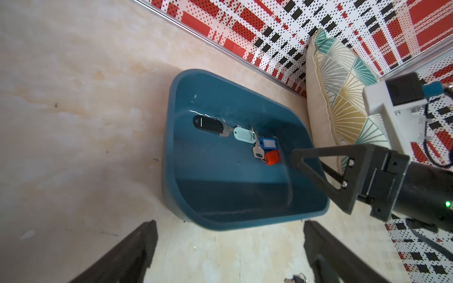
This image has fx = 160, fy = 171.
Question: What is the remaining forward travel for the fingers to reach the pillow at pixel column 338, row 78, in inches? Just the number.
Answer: 13.3

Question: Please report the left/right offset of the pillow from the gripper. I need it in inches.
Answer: right 10.3

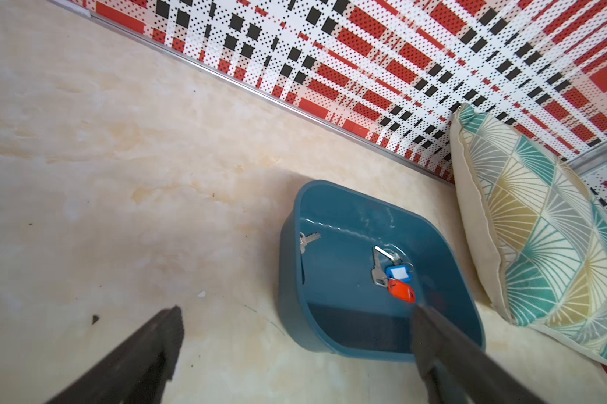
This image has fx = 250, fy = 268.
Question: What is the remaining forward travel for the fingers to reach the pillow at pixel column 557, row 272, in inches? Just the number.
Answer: 7.0

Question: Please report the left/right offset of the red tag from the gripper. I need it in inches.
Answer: right 5.7

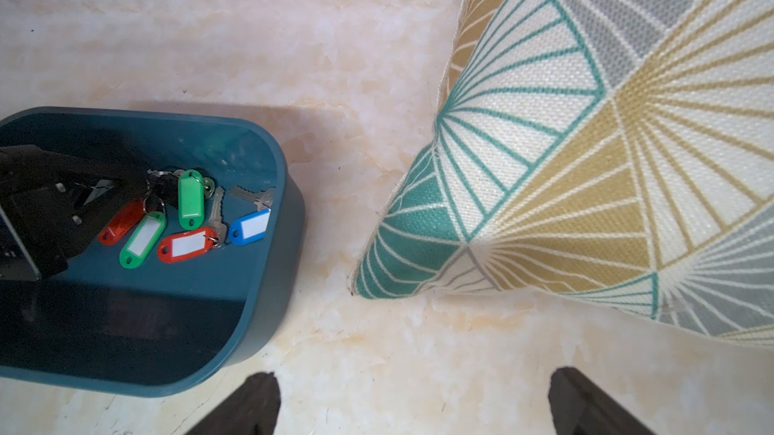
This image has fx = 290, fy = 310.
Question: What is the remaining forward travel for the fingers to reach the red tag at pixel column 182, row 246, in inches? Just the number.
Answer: 5.8

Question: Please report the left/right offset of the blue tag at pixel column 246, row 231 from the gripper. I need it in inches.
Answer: left 5.5

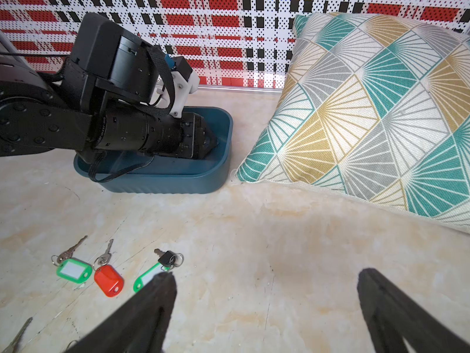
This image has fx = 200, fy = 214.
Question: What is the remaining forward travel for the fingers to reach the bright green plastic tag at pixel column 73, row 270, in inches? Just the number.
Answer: 5.0

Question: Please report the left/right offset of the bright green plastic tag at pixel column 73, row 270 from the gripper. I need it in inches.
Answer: left 10.7

